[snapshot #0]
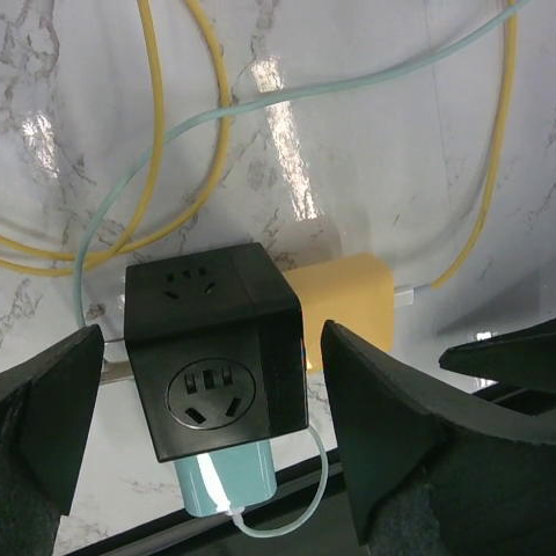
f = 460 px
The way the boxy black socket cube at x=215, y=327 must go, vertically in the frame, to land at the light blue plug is down.
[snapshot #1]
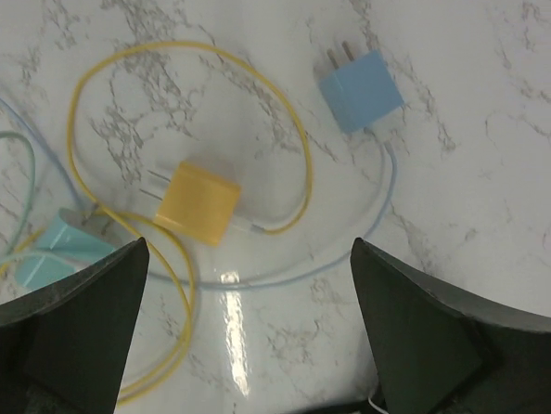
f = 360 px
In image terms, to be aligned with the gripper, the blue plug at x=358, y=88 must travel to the left.
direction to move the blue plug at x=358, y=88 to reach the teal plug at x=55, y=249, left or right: left
